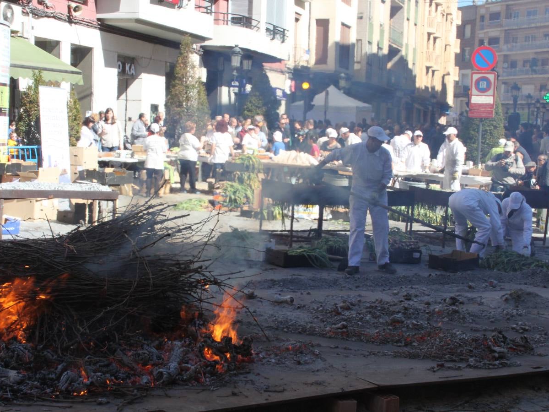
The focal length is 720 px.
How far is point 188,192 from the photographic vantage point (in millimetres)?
17699

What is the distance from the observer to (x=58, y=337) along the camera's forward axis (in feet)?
15.3

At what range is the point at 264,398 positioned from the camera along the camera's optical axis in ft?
14.5

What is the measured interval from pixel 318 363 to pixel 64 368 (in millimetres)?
1861

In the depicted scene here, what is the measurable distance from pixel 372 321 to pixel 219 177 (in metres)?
11.7

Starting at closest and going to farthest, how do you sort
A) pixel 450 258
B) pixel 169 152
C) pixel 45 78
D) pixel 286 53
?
pixel 450 258
pixel 45 78
pixel 169 152
pixel 286 53

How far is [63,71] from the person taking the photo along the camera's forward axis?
1775 centimetres

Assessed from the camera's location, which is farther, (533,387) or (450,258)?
(450,258)

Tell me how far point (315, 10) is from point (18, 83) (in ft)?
80.7

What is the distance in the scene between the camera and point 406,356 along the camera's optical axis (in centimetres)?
575

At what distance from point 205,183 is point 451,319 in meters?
13.2

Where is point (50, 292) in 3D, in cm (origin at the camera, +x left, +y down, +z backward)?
(148, 57, -472)

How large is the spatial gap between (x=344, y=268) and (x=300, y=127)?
15.2 meters

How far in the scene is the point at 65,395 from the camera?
419 cm

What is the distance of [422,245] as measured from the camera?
42.4ft

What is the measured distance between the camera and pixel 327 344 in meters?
5.95

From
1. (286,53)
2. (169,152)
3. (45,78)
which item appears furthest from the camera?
(286,53)

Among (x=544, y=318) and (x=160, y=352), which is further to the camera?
(x=544, y=318)

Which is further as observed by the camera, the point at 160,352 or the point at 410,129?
the point at 410,129

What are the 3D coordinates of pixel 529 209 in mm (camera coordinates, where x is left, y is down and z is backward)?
(-4148, 63, -11725)

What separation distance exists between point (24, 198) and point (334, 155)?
4.16 metres

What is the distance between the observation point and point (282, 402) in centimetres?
439

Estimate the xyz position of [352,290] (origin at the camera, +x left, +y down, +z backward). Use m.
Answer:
(-0.92, 1.00, -8.47)
